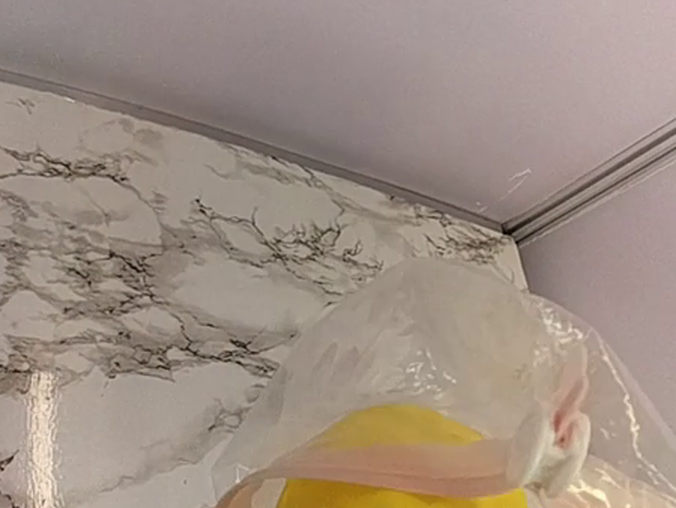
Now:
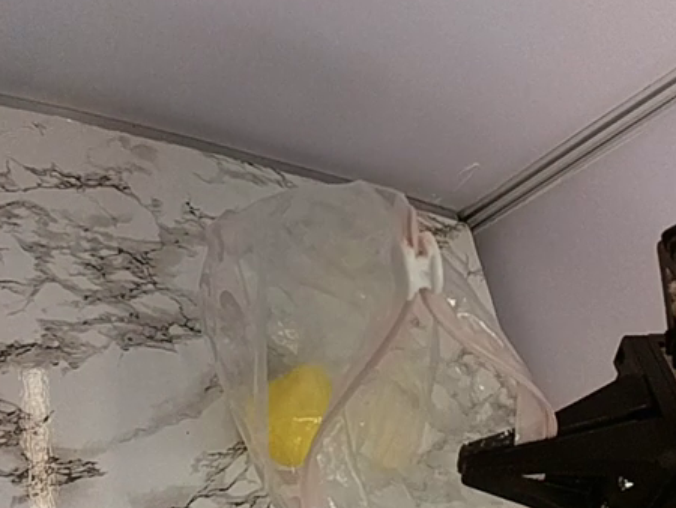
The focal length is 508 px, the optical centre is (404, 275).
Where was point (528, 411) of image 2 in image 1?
moved
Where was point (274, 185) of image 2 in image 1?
[301, 184]
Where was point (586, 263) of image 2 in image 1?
[645, 286]
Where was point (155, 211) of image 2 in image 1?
[158, 208]
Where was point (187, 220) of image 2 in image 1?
[195, 220]
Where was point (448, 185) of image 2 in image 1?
[495, 193]
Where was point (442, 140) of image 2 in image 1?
[493, 141]
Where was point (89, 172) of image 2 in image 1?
[81, 158]
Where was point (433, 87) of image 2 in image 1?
[489, 79]
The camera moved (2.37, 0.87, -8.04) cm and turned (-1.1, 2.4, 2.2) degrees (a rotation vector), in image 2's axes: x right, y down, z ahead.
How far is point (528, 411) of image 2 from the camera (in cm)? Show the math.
Same point in image 1: it moved, so can't triangulate
Depth by eye ≈ 18.2 cm
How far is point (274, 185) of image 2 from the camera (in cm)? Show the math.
Same point in image 1: (301, 184)
Lens distortion: small
Corrected for the turn = (301, 184) rotated by (1.1, -2.4, -2.2) degrees = (275, 177)
Parallax in y = 177 - 185 = -8 px, too small to triangulate
Depth by eye ≈ 55.3 cm
